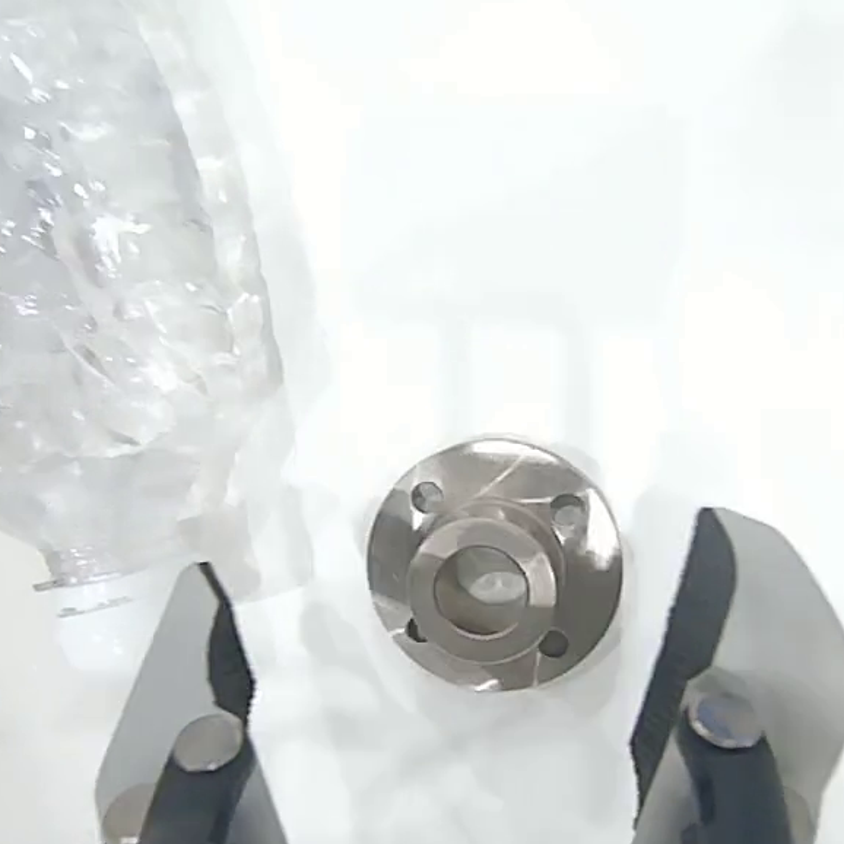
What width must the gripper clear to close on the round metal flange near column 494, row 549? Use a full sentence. The real-world width of the round metal flange near column 494, row 549 is close to 2.2 inches.
